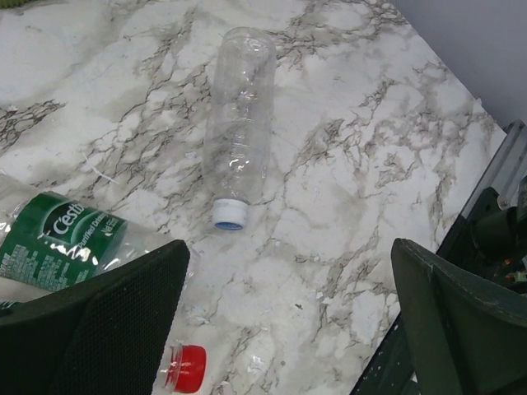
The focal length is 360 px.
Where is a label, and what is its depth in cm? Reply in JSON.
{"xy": [63, 238], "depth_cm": 22.8}
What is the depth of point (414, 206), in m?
0.472
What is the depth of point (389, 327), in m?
0.389
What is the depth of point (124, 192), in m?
0.315
